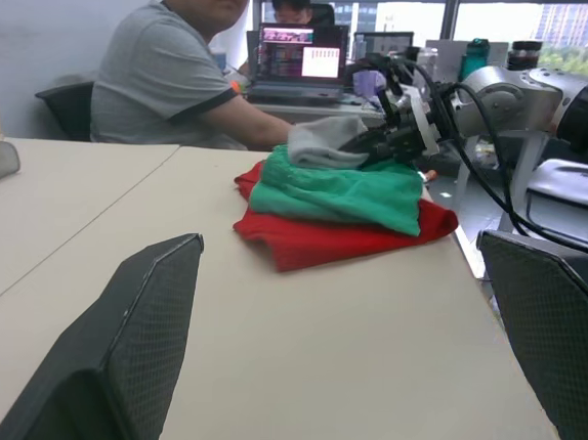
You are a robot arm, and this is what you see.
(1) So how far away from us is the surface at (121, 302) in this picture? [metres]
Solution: 0.065 metres
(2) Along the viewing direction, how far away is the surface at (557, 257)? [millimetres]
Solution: 73 millimetres
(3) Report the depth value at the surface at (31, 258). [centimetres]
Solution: 37.5 centimetres
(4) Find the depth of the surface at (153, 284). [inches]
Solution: 2.8 inches
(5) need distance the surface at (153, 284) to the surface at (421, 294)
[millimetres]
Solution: 305 millimetres
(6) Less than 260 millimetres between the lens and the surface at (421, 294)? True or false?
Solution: false
